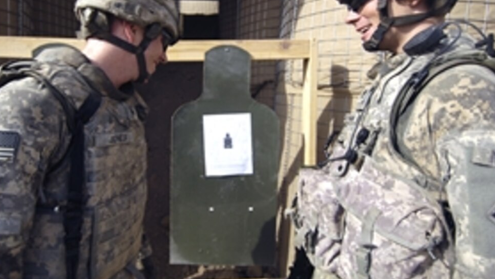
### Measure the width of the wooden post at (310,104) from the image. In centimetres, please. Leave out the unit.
6.2

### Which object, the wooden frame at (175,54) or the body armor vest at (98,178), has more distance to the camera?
wooden frame

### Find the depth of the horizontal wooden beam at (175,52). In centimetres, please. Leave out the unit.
194.0

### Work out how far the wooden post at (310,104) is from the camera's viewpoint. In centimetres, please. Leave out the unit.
196.3

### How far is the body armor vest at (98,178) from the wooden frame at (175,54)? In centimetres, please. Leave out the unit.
78.4

